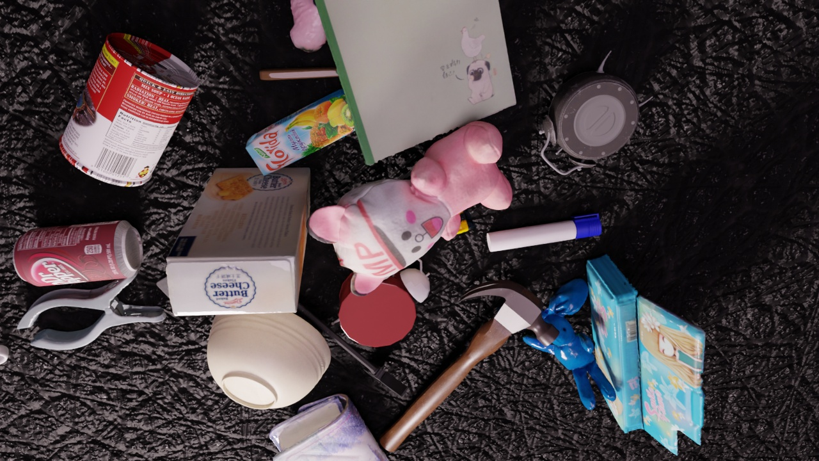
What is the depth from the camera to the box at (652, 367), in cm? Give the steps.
Opposite edges: (608, 257), (624, 432)
True size parallel to the image plane ~ 21.4 cm
Size in the image = sqrt((624 - 608)**2 + (432 - 257)**2) = 176 px
Focal length ~ 590 px
Distance from the camera = focal length * true size / size in the image = 590 * 21.4 / 176 = 71.7 cm
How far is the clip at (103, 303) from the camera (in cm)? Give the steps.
Opposite edges: (32, 346), (156, 306)
True size parallel to the image plane ~ 15.6 cm
Size in the image = sqrt((156 - 32)**2 + (346 - 306)**2) = 130 px
Distance from the camera = focal length * true size / size in the image = 590 * 15.6 / 130 = 70.8 cm
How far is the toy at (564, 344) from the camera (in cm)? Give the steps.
Opposite edges: (560, 286), (592, 409)
True size parallel to the image plane ~ 16.2 cm
Size in the image = sqrt((592 - 560)**2 + (409 - 286)**2) = 127 px
Distance from the camera = focal length * true size / size in the image = 590 * 16.2 / 127 = 75.3 cm
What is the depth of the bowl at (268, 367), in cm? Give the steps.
Opposite edges: (206, 357), (331, 357)
True size parallel to the image plane ~ 14.8 cm
Size in the image = 331 - 206 = 125 px
Distance from the camera = focal length * true size / size in the image = 590 * 14.8 / 125 = 69.9 cm
